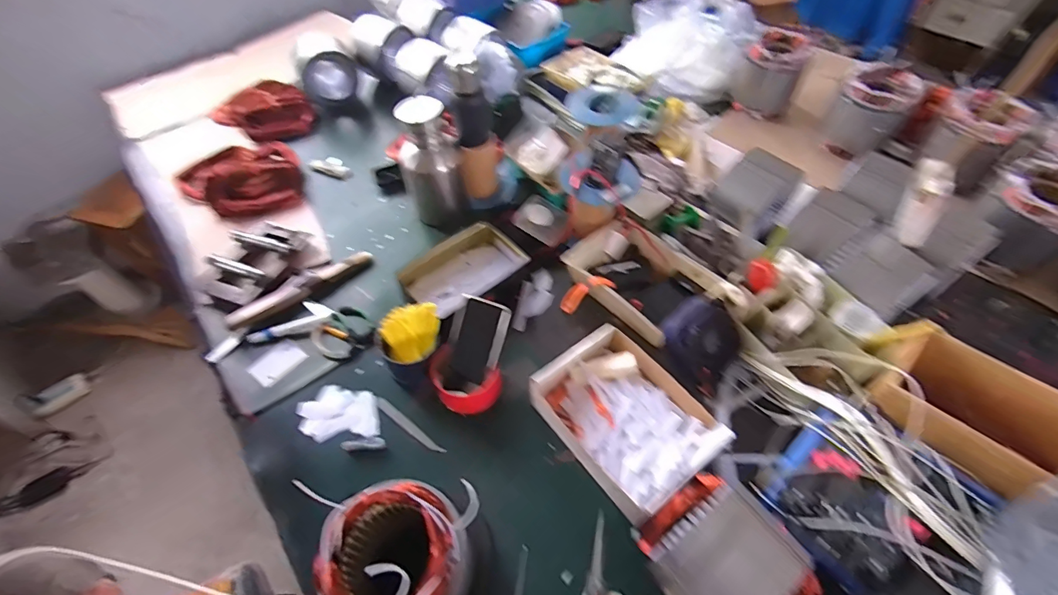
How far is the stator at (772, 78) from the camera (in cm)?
121.1
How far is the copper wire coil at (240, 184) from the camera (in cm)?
103.8
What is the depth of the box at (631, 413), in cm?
69.4
